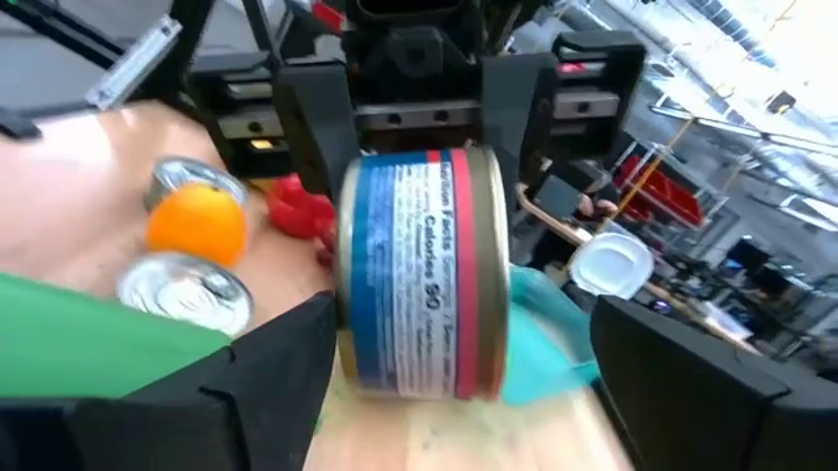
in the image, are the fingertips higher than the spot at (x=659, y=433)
yes
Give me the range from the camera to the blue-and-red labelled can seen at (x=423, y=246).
about 10.7 centimetres
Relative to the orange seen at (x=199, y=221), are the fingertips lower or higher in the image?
lower
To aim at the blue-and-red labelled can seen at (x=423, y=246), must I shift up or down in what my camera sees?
up
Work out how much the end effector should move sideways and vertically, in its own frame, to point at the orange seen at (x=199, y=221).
17.7 centimetres to the left, then 4.4 centimetres down
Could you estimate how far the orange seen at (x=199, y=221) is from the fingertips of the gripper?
about 27.3 centimetres
